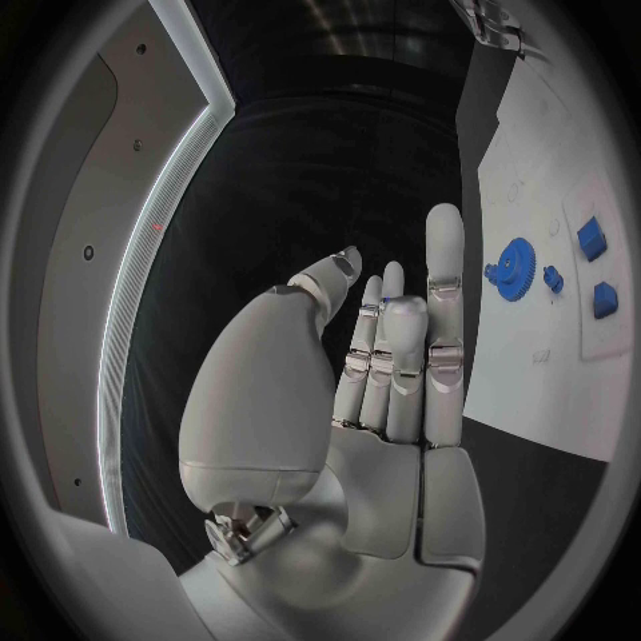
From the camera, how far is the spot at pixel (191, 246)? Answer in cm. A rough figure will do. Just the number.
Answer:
85
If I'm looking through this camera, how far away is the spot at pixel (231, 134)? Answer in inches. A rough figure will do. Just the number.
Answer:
40
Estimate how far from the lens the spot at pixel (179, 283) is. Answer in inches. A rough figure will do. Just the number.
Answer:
32
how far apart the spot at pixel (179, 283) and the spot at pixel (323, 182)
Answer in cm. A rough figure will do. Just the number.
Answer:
88
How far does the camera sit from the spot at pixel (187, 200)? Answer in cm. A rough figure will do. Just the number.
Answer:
100
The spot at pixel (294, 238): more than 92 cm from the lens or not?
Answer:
no
